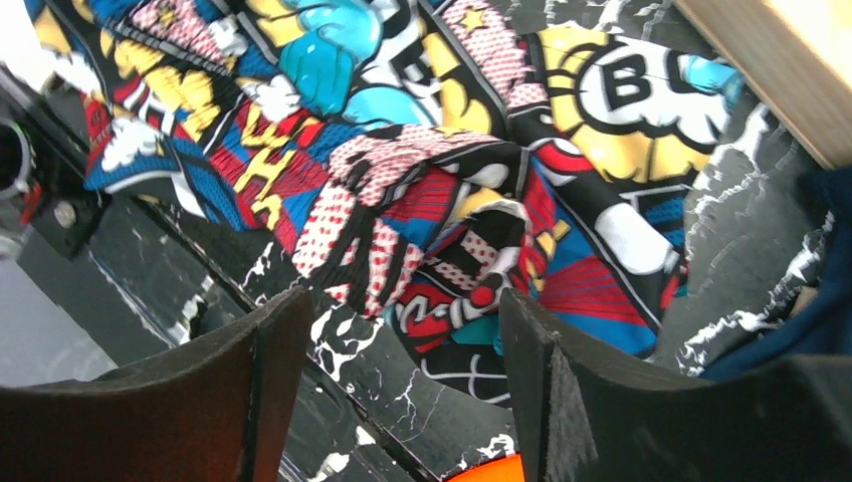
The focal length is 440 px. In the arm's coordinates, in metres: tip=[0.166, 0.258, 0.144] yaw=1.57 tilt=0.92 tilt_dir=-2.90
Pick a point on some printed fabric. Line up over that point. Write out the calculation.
Printed fabric: pixel (462, 160)
Where the gripper would land: (445, 284)
Error right in the picture ≈ 0.009 m
Error up in the picture ≈ 0.057 m
Picture right, in the arm's axes = (cos(yaw), sin(yaw)) = (cos(1.57), sin(1.57)) = (0.001, 1.000)
Picture up, in the arm's axes = (-sin(yaw), cos(yaw)) = (-1.000, 0.001)
Move = error right · picture right + error up · picture up = 0.009 · (0.001, 1.000) + 0.057 · (-1.000, 0.001) = (-0.057, 0.009) m
New position = tip + move = (0.166, 0.258) + (-0.057, 0.009) = (0.109, 0.267) m
Length of the move = √((-0.057)² + 0.009²) = 0.058 m
Already lined up (within 0.02 m)? 0.058 ≥ 0.02, so no
